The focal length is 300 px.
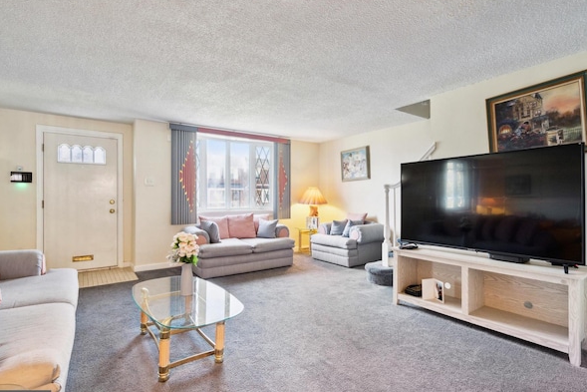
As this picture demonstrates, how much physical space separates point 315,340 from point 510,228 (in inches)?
68.2

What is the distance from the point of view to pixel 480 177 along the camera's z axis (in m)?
2.45

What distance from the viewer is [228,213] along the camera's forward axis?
220 inches

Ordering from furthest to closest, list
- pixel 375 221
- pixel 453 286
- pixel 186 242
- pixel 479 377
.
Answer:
pixel 375 221 → pixel 453 286 → pixel 186 242 → pixel 479 377

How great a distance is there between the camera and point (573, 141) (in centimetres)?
236

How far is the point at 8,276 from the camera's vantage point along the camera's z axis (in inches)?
99.7

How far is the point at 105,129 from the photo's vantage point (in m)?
4.68

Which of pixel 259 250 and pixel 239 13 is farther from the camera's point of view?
pixel 259 250

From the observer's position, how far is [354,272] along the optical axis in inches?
169

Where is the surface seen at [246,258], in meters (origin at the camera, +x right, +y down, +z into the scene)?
(-0.67, 0.91, 4.33)

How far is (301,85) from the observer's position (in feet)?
10.3

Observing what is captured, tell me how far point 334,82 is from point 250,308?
2.43 m

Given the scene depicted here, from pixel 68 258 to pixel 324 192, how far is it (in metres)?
4.56

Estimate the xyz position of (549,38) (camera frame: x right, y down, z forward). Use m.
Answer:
(1.88, -1.15, 2.16)

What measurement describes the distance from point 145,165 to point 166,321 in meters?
3.30

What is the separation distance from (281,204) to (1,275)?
4.09 m

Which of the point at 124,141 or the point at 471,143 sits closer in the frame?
the point at 471,143

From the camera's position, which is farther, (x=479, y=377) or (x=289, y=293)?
(x=289, y=293)

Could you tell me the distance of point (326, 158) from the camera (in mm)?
6433

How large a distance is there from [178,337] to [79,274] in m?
2.97

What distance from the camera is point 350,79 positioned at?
2.99 meters

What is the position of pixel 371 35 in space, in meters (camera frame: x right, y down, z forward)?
(0.56, -1.16, 2.16)

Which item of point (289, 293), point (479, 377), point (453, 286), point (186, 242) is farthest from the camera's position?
point (289, 293)
